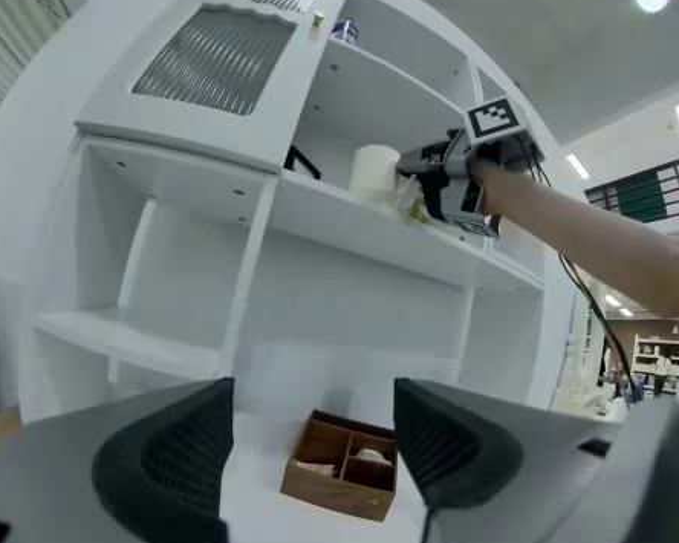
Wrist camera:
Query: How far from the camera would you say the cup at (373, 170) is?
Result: ~13.9 in
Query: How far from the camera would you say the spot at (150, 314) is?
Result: ~16.1 in
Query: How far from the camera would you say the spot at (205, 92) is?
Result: ~8.9 in
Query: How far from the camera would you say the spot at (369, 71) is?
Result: ~14.8 in
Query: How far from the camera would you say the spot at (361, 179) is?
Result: ~14.3 in
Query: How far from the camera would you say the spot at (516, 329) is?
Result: ~22.1 in
